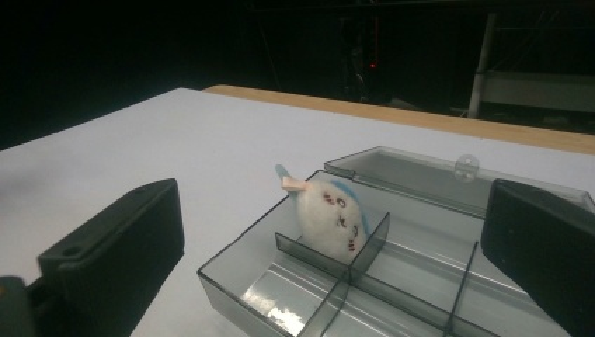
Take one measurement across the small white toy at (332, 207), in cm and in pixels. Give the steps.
Physical size ~ 4.2 cm
Opposite edges: (298, 220), (355, 199)
Apparent size = sqrt((355 - 298)**2 + (220 - 199)**2) = 61 px
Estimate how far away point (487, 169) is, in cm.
30.1
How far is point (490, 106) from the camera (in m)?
1.590
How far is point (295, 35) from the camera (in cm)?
177.6
